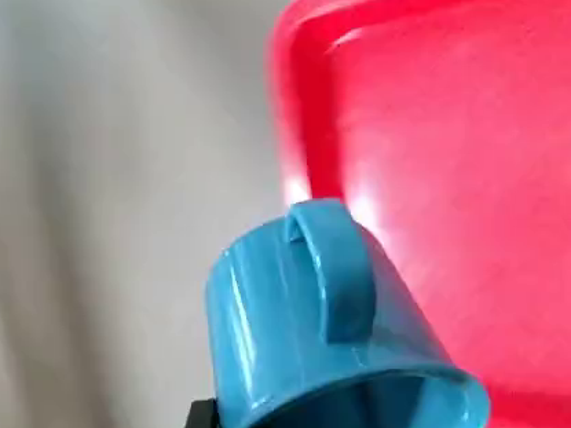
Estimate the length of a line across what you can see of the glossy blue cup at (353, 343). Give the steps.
Actual span ≈ 6.0 cm
Edge pixels: (212, 356), (435, 337)
Span in the image = √((435 - 212)² + (356 - 337)²) = 224 px
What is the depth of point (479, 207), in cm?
30.0
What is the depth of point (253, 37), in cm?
35.9
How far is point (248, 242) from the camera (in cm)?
15.9
